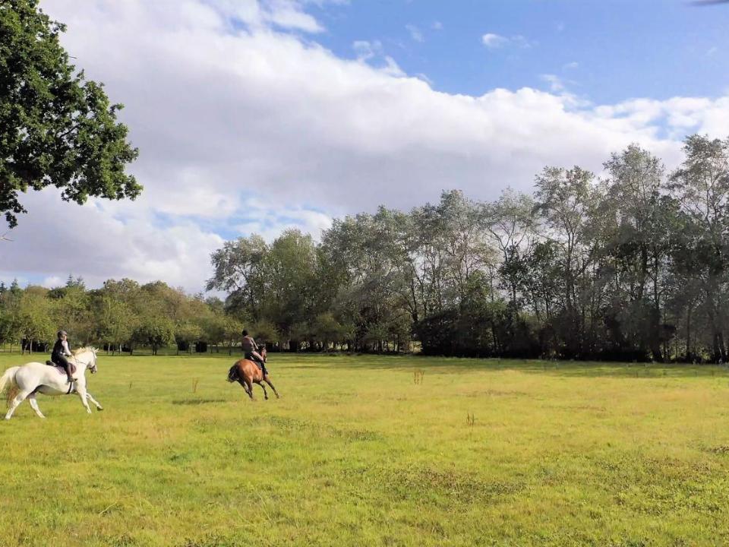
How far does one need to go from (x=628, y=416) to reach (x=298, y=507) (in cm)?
1132

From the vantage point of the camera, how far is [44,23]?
19.7 meters

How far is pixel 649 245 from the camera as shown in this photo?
2003 inches

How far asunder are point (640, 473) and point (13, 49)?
20.3 metres

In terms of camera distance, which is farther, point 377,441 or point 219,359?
point 219,359

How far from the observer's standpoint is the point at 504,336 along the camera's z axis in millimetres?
62526

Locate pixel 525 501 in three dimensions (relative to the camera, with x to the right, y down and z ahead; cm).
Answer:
(215, 303, 771)

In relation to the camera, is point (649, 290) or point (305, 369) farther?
point (649, 290)

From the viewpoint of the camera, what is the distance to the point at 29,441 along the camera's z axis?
12295 millimetres

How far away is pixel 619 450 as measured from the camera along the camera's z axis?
10.8 m

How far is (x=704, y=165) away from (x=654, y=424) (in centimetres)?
4198

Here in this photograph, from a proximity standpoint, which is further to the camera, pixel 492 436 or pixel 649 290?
pixel 649 290

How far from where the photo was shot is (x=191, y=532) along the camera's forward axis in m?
6.70

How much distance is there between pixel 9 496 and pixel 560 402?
52.5 ft

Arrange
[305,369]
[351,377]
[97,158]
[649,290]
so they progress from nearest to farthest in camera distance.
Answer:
[97,158] → [351,377] → [305,369] → [649,290]

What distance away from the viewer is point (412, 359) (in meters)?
58.8

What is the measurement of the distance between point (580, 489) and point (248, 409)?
11.0 meters

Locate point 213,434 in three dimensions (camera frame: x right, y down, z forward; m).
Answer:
(-3.34, 3.56, 12.85)

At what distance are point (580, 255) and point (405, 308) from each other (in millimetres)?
24862

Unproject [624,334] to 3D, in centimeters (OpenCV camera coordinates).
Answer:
(2314, 544, 5138)

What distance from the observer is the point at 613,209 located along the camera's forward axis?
52.4 metres

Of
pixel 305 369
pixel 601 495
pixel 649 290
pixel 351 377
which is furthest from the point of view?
pixel 649 290

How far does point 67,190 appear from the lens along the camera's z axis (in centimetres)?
2040
